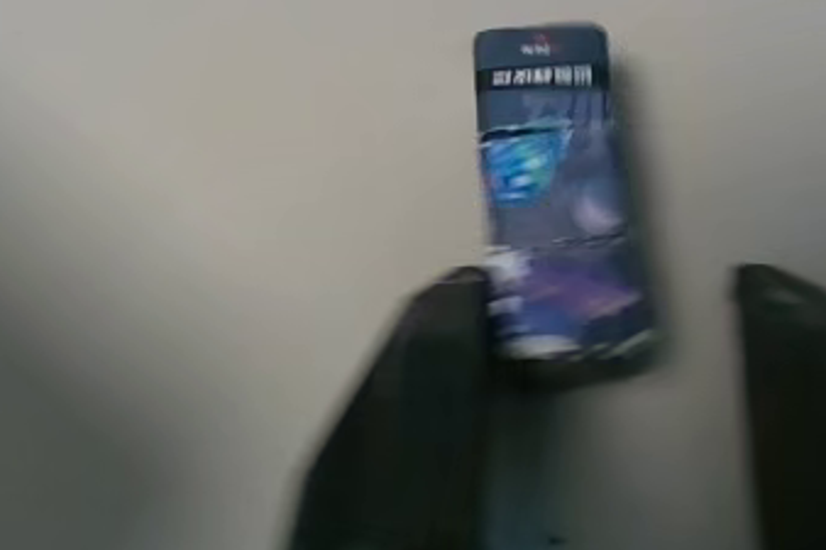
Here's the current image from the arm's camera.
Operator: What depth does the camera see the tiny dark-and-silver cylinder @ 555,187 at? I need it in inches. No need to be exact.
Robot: 4
